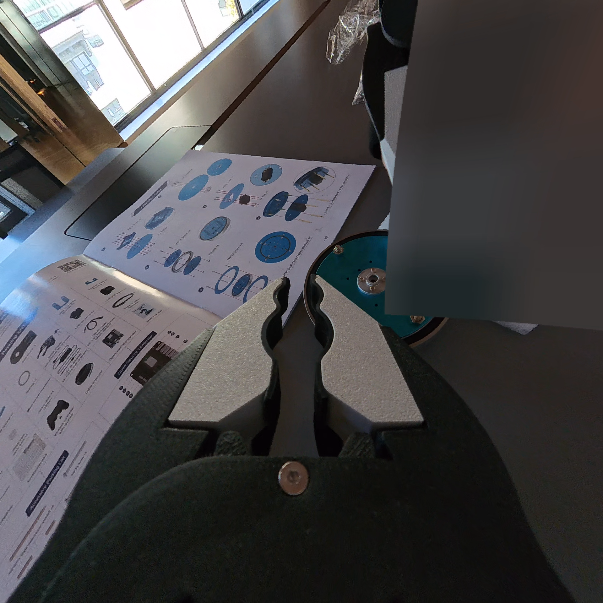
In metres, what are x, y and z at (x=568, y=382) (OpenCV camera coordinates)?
(0.142, 0.043, 0.135)

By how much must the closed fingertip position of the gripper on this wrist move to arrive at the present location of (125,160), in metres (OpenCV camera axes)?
(-0.291, -0.219, 0.266)

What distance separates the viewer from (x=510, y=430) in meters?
0.130

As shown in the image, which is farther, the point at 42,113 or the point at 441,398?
the point at 42,113

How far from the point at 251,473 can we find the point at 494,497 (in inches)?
1.91

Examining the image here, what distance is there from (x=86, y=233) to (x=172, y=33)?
470.0 centimetres

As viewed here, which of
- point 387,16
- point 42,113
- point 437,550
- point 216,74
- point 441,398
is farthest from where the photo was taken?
point 42,113

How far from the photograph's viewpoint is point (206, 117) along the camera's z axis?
43.0cm

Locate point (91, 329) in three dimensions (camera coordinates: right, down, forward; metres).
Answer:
(-0.177, 0.024, 0.214)

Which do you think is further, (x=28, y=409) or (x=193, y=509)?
(x=28, y=409)

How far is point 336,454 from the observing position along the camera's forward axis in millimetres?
143

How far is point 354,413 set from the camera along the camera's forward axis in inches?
2.59

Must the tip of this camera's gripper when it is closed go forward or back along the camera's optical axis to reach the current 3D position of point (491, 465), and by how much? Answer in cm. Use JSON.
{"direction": "back", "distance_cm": 9.7}

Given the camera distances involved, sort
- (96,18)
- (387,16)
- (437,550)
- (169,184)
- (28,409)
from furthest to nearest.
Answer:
(96,18), (169,184), (28,409), (387,16), (437,550)

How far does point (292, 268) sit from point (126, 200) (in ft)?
0.949

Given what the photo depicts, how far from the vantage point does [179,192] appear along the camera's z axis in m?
0.327

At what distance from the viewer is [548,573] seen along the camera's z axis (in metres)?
0.042

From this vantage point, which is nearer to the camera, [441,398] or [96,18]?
[441,398]

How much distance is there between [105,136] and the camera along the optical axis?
2.343 meters

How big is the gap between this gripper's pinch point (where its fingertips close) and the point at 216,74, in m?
0.623

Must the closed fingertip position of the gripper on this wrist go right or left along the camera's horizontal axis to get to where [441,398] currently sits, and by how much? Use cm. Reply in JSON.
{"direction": "right", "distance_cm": 3.9}

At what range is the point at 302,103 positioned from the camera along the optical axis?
1.230 ft

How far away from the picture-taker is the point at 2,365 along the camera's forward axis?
22.3 centimetres

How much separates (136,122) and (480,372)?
4132mm

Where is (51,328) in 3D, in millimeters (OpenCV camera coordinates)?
(-223, 24, 226)

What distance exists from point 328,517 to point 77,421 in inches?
8.49

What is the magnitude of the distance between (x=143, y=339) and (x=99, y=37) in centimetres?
425.8
